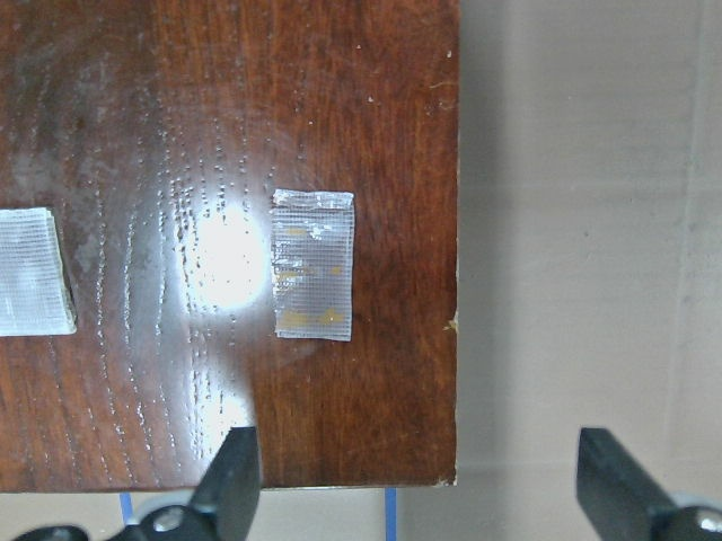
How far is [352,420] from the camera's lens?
225mm

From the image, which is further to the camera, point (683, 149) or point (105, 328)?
point (683, 149)

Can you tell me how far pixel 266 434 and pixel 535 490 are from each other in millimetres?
321

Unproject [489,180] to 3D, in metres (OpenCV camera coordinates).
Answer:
(0.089, -0.066, 0.394)

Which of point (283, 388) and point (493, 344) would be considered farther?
point (493, 344)

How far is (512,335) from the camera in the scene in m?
0.42

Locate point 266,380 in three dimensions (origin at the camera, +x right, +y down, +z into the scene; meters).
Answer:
(-0.044, 0.047, 0.222)

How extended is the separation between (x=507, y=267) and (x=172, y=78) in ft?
0.94

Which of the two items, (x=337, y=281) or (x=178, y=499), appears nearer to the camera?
(x=178, y=499)

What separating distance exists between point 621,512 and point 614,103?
0.34 m

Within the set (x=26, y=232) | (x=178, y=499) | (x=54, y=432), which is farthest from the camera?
(x=54, y=432)

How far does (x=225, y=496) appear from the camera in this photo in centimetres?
10.9

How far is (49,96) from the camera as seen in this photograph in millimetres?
196

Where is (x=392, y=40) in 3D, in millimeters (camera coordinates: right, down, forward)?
(8, -84, 192)

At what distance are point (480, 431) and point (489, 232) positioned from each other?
169 mm

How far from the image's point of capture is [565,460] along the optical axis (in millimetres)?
451

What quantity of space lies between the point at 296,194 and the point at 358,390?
0.09 meters

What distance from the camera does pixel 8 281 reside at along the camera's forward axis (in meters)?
0.21

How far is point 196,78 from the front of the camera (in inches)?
7.69

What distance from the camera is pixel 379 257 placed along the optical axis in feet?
0.69

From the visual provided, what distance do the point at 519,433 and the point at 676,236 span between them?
0.659 ft

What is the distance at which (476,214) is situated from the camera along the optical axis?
0.40m

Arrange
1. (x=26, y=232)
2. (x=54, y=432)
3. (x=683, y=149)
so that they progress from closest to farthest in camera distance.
(x=26, y=232) < (x=54, y=432) < (x=683, y=149)
